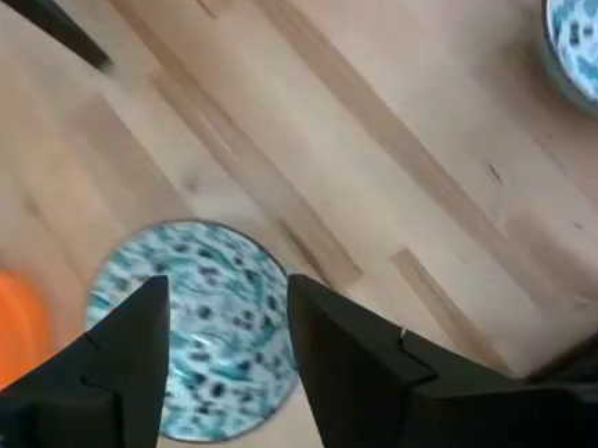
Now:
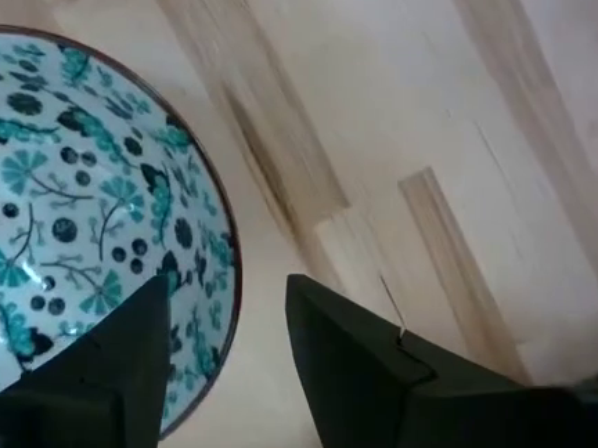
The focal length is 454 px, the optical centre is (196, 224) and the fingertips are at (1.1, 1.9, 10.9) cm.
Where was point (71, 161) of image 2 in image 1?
[204, 273]
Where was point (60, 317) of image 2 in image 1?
[209, 364]
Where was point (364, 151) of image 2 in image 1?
[365, 242]
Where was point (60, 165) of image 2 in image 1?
[198, 276]
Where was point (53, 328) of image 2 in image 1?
[205, 370]
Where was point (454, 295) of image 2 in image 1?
[442, 320]
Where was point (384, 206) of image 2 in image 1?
[384, 272]
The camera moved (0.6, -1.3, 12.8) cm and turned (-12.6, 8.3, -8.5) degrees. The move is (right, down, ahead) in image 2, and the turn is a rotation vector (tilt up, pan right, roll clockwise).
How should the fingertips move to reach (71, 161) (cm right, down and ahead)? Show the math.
Same point in image 1: (204, 273)
Lens distortion: small
With the camera's turn undone = (204, 273) rotated by (12.6, -8.3, 8.5) degrees = (138, 169)
Disparity in x = 138 - 71 = 67 px
Pixels from centre = 138 - 196 = -58 px
Depth = (focal length * move right - pixels from centre * move ahead) / disparity = (454 * 0.6 - (-58) * 12.8) / 67 = (272.4 - (-742.4)) / 67 = 1014.8 / 67 = 15.1 cm
Right of the camera = (x - centre x) * depth / focal length = (71 - 196) * 15.1 / 454 = -4.2 cm
Down from the camera = (y - centre y) * depth / focal length = (161 - 224) * 15.1 / 454 = -2.1 cm
From the fingertips = (right, down, depth) - fingertips = (-4.2, -2.1, 15.1) - (1.1, 1.9, 10.9) = (-5.3, -4.0, 4.2) cm
Is that point where the fingertips would close? no
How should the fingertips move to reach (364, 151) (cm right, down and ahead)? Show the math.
Same point in image 1: (365, 242)
Lens distortion: small
With the camera's turn undone = (365, 242) rotated by (12.6, -8.3, 8.5) degrees = (298, 162)
Disparity in x = 298 - 364 = -66 px
Pixels from centre = 298 - 196 = 102 px
Depth = (focal length * move right - pixels from centre * move ahead) / disparity = (454 * 0.6 - 102 * 12.8) / (-66) = (272.4 - 1305.6) / (-66) = -1033.2 / (-66) = 15.7 cm
Right of the camera = (x - centre x) * depth / focal length = (364 - 196) * 15.7 / 454 = 5.8 cm
Down from the camera = (y - centre y) * depth / focal length = (151 - 224) * 15.7 / 454 = -2.5 cm
From the fingertips = (right, down, depth) - fingertips = (5.8, -2.5, 15.7) - (1.1, 1.9, 10.9) = (4.7, -4.4, 4.8) cm
Is that point where the fingertips would close? no
